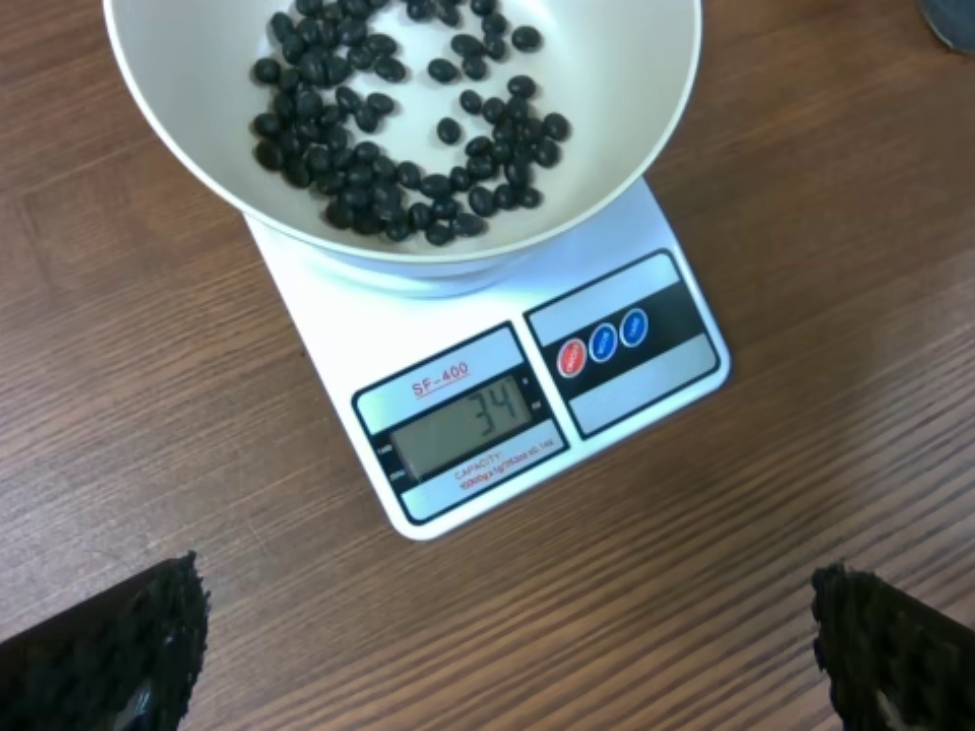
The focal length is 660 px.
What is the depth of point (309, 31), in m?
0.239
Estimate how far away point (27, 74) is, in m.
0.268
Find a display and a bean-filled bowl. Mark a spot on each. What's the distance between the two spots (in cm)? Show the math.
Display: pixel (486, 415), depth ≈ 25.4 cm
Bean-filled bowl: pixel (423, 130), depth ≈ 24.6 cm
Offset across the image ≈ 10.9 cm
Depth offset = 25.4 - 24.6 = 0.8 cm
Total distance = sqrt(offset across the image^2 + depth offset^2) = sqrt(10.9^2 + 0.8^2) = 10.9 cm
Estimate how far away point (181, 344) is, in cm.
26.1
